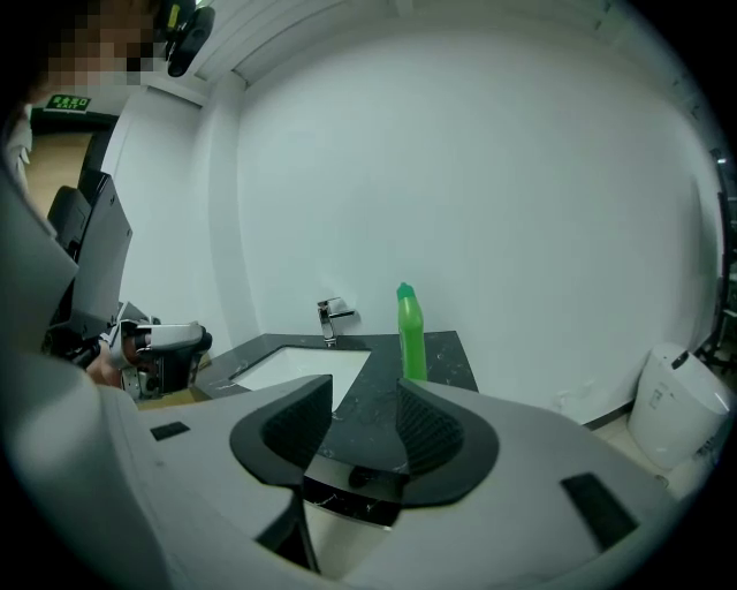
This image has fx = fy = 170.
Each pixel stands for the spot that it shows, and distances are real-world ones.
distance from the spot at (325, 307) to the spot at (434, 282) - 0.429 metres
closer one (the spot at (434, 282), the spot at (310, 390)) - The spot at (310, 390)
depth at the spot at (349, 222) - 0.659 metres
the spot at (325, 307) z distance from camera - 0.685 metres
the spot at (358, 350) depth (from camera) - 0.610 metres
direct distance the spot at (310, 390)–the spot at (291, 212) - 0.831 metres
